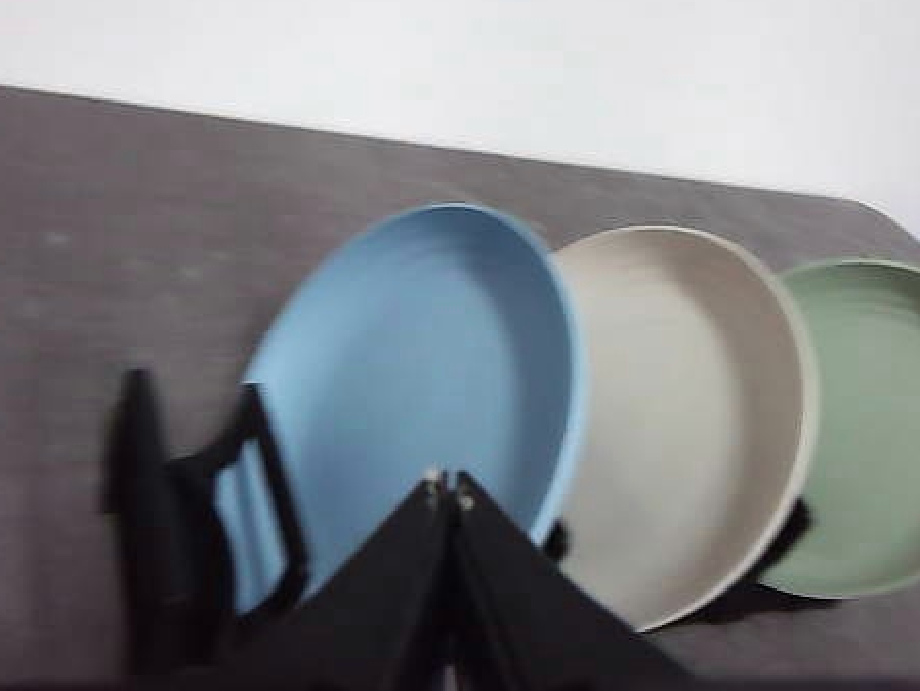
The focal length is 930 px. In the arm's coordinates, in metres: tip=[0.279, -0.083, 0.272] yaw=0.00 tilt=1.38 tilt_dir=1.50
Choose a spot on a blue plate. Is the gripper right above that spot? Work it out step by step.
Blue plate: at (414, 366)
Where the gripper would land: below the picture
Offset right in the picture ≈ 0.035 m
Offset up in the picture ≈ 0.249 m
Picture right, in the arm's axes = (cos(yaw), sin(yaw)) = (cos(0.00), sin(0.00)) = (1.000, 0.000)
Picture up, in the arm's axes = (-sin(yaw), cos(yaw)) = (0.000, 1.000)
Move = offset right · picture right + offset up · picture up = 0.035 · (1.000, 0.000) + 0.249 · (0.000, 1.000) = (0.035, 0.249) m
Target = tip + move = (0.279, -0.083) + (0.035, 0.249) = (0.314, 0.166) m
Length of the move = √(0.035² + 0.249²) = 0.251 m
Lined up (within 0.02 m)? 0.251 ≥ 0.02, so no
